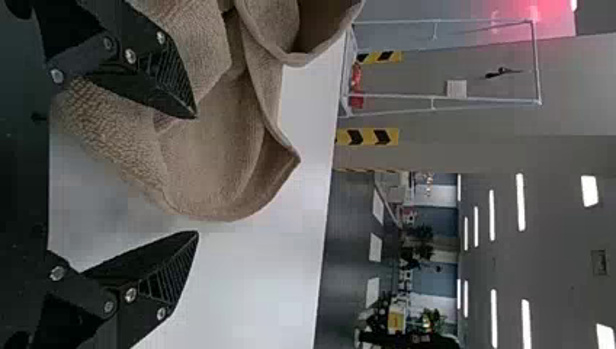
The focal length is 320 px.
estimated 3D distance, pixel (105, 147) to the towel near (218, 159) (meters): 0.1
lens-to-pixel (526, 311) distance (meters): 5.2
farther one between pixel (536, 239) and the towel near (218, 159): pixel (536, 239)
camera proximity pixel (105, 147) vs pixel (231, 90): pixel (105, 147)
